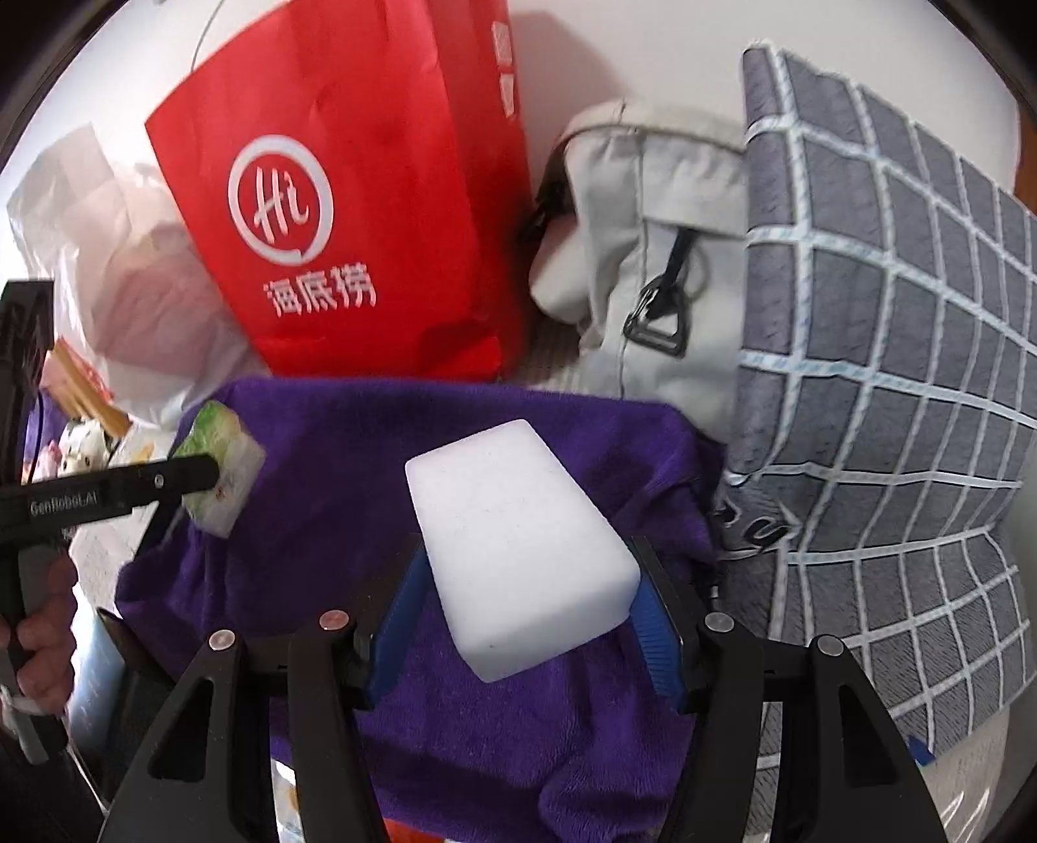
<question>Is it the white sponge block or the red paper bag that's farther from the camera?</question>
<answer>It would be the red paper bag.</answer>
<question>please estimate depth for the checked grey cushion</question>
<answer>That's 10.3 centimeters.</answer>
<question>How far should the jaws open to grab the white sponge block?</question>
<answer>It measures about 4.9 centimeters.</answer>
